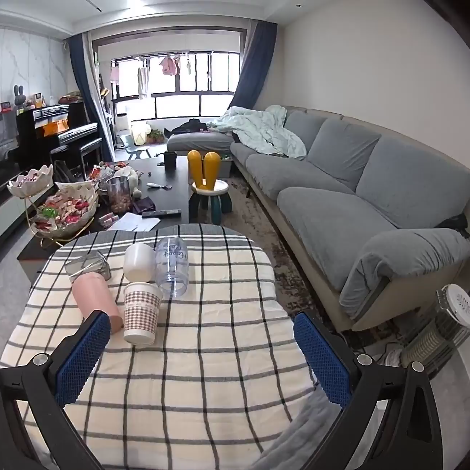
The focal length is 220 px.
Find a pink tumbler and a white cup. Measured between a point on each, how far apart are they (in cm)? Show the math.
Pink tumbler: at (90, 291), depth ≈ 35.5 cm
White cup: at (139, 256), depth ≈ 43.9 cm
Offset in the image plane ≈ 9.1 cm
Depth offset = 43.9 - 35.5 = 8.4 cm
Distance = √(offset in the image plane² + depth offset²) = √(9.1² + 8.4²) = 12.4 cm
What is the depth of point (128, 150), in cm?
272.4
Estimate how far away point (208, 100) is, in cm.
392.3
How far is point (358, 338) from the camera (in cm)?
77.7
